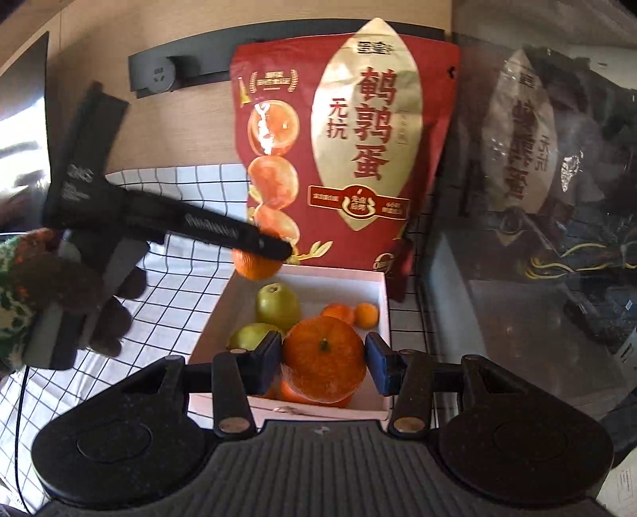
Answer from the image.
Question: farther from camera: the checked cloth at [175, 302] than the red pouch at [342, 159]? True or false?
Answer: true

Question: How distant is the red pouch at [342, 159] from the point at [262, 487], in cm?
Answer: 31.8 cm

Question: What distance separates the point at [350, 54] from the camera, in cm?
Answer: 26.0 cm

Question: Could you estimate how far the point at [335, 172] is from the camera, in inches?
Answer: 12.8 in

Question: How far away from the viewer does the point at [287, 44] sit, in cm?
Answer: 28.0 cm

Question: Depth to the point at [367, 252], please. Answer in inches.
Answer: 14.4 in

